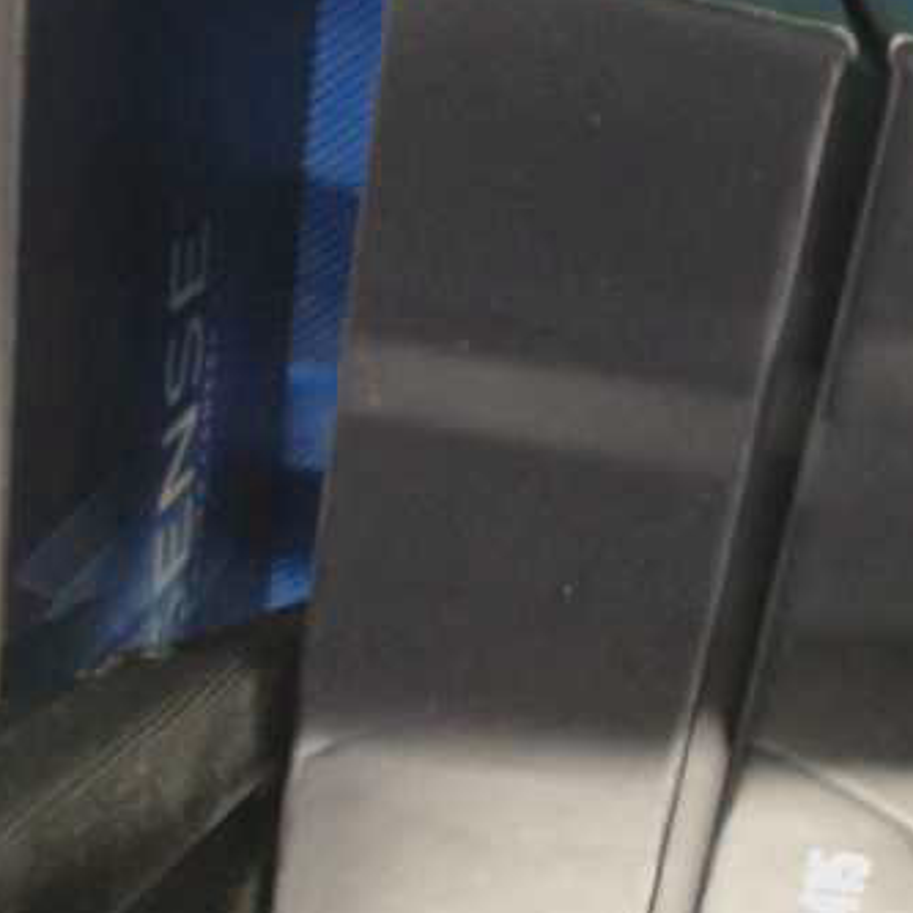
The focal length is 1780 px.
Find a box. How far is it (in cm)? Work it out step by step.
Location: (719, 566)
Opposite edges: (319, 536), (729, 593)
Apparent span = √((729 − 319)² + (593 − 536)²) = 414 px
Actual span ≈ 3.0 cm
Distance = focal length × actual span ÷ apparent span = 1780 × 3.0 ÷ 414 = 12.9 cm
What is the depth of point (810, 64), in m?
0.115
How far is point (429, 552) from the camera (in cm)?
12.9
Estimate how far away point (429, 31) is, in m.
0.116
